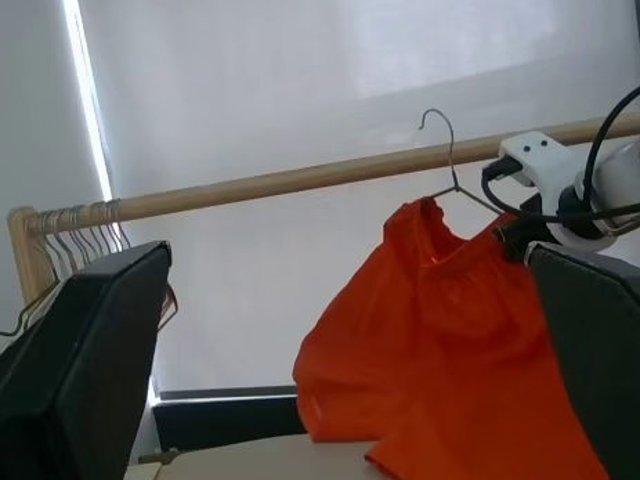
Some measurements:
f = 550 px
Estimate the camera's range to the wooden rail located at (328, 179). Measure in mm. 631 millimetres.
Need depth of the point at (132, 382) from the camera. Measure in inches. I'd estimate 3.2 inches.
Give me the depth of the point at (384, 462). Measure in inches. Close to 21.4 inches.
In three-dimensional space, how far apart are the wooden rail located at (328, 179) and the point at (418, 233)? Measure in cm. They're about 12.0 centimetres apart.
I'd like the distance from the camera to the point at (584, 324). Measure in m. Roughly 0.090 metres from the viewpoint.
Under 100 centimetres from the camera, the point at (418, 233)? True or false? true
